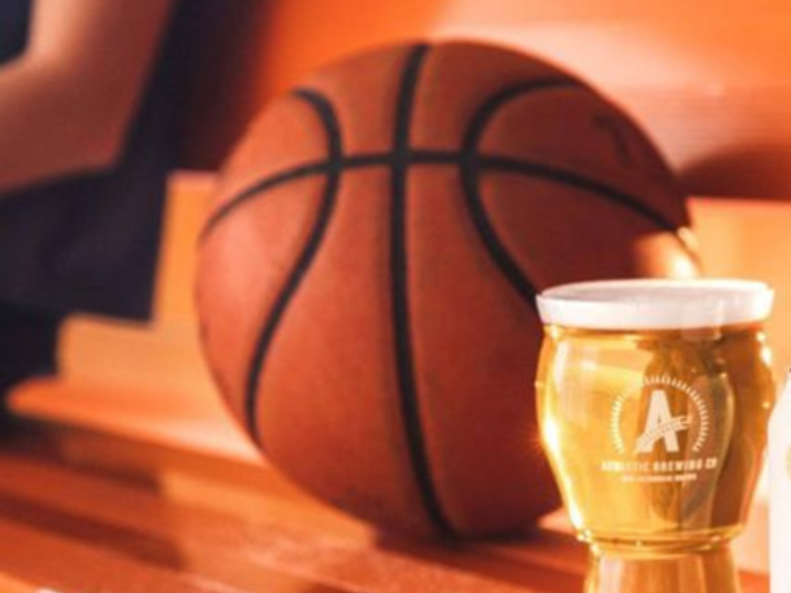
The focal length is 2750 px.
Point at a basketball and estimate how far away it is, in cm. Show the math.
Pixel: (421, 273)
Edges: (302, 486), (540, 63)
Apparent size = √((540 - 302)² + (486 - 63)²) = 485 px
True size ≈ 20.6 cm
Distance from the camera = focal length · true size / apparent size = 2750 · 20.6 / 485 = 116.8 cm
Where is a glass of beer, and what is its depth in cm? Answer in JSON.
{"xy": [656, 462], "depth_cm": 99.0}
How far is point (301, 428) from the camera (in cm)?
117.5
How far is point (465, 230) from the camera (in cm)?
114.5
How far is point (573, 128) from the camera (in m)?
1.193
